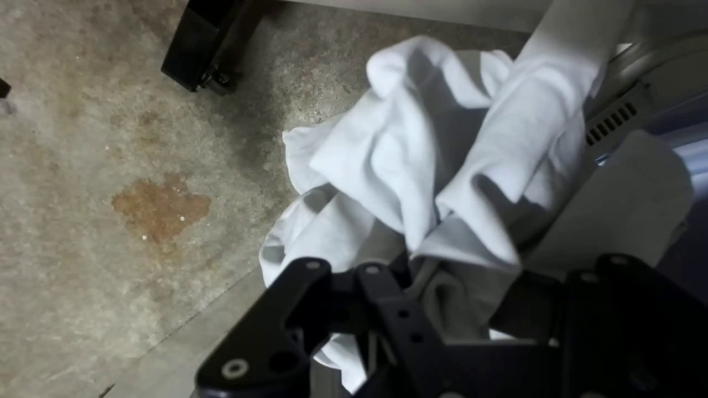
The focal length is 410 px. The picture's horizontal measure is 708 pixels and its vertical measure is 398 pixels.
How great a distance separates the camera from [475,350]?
89 mm

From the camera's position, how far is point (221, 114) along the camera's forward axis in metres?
0.908

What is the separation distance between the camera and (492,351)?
89mm

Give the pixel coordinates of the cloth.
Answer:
(410,160)
